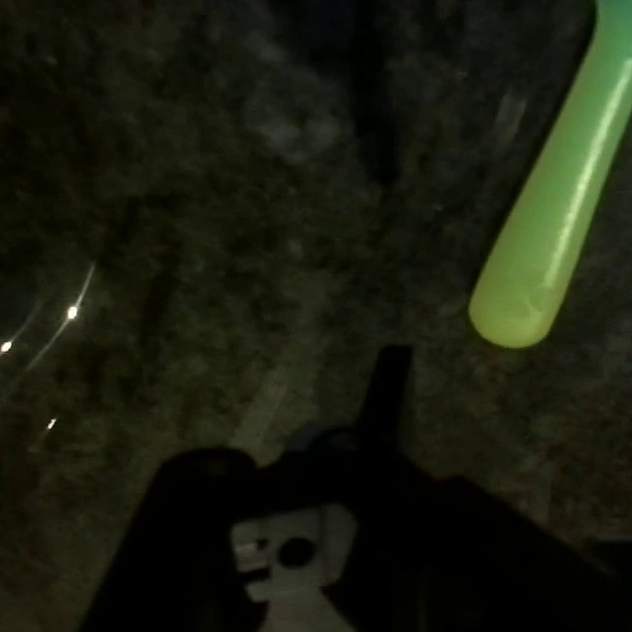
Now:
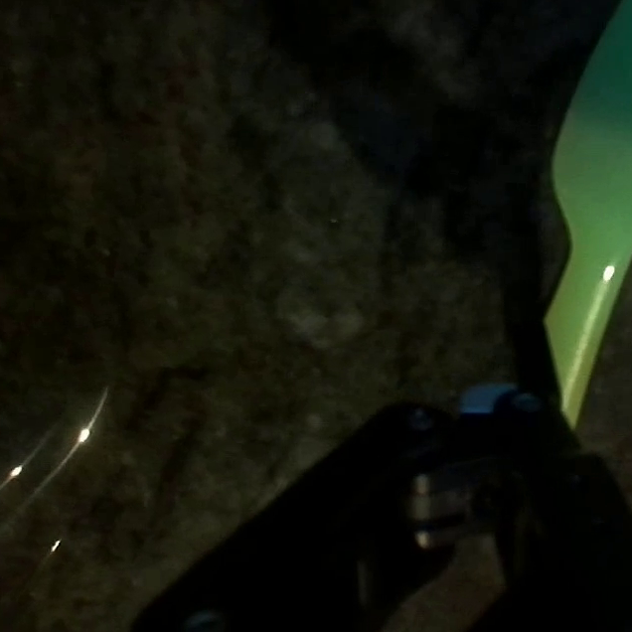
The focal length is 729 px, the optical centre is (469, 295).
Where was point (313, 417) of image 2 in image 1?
[293, 244]
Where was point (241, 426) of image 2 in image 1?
[220, 258]
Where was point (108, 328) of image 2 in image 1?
[67, 153]
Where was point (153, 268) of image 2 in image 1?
[106, 79]
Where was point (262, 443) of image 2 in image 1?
[243, 276]
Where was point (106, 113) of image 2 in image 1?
out of view
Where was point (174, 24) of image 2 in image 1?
out of view
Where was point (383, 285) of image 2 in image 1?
[357, 85]
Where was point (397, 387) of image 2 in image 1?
[380, 204]
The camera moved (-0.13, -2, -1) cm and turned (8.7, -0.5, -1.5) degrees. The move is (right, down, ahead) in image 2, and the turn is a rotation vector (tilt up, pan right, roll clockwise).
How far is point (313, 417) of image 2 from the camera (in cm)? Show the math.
Same point in image 1: (293, 244)
Lens distortion: small
Corrected for the turn = (293, 244) rotated by (-8.7, 0.5, 1.5) degrees = (300, 350)
Parallax in y = 350 - 417 = -67 px
Pixels from centre = 350 - 295 = 55 px
Depth = (focal length · move down - pixels from centre · move ahead) / parallax = (729 · (-2) - 55 · (-1)) / (-67) = (-1458 - (-55)) / (-67) = -1403 / (-67) = 20.9 cm
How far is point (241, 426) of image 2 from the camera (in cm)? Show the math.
Same point in image 1: (220, 258)
Lens distortion: small
Corrected for the turn = (220, 258) rotated by (-8.7, 0.5, 1.5) degrees = (226, 362)
Parallax in y = 362 - 426 = -64 px
Pixels from centre = 362 - 295 = 67 px
Depth = (focal length · move down - pixels from centre · move ahead) / parallax = (729 · (-2) - 67 · (-1)) / (-64) = (-1458 - (-67)) / (-64) = -1391 / (-64) = 21.7 cm
